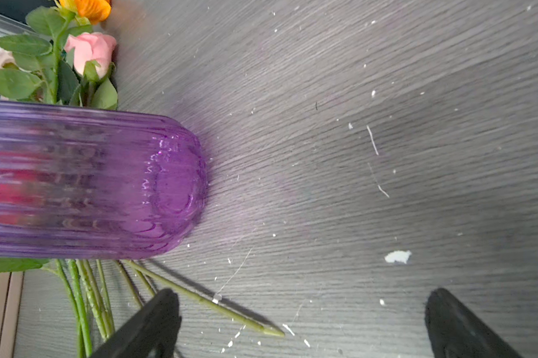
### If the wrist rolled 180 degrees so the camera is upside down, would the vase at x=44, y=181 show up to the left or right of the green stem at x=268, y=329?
right

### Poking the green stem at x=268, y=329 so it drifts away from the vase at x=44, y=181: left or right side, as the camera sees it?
left

